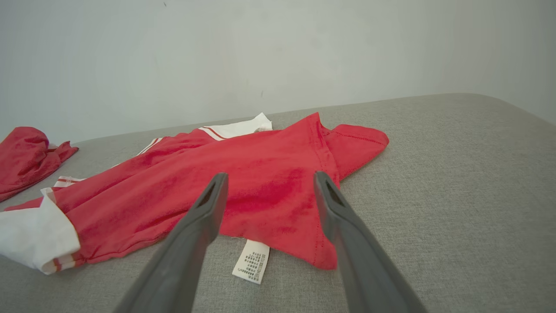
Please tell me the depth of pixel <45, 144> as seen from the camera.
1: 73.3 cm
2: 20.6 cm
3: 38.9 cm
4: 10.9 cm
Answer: 3
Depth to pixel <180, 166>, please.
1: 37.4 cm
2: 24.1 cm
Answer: 2
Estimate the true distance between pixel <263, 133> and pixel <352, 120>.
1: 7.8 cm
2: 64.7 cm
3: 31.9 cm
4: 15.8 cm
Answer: 4
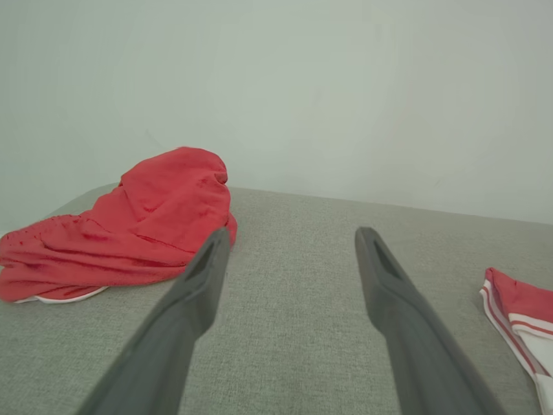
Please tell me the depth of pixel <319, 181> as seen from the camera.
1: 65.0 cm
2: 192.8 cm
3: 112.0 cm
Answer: 1
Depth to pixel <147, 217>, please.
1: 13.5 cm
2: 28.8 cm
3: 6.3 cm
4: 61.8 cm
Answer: 2
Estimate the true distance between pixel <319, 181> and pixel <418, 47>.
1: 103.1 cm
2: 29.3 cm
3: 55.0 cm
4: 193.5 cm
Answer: 2
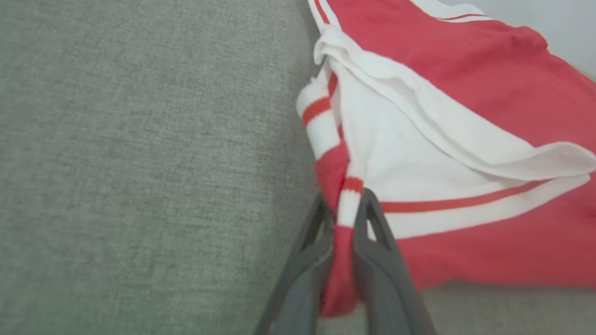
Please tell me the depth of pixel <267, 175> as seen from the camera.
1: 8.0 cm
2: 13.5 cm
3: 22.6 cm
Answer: 2
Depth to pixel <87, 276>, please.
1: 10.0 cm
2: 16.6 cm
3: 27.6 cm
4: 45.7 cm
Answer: 1
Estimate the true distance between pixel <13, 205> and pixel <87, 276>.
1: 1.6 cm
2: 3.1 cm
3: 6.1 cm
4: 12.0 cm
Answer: 2
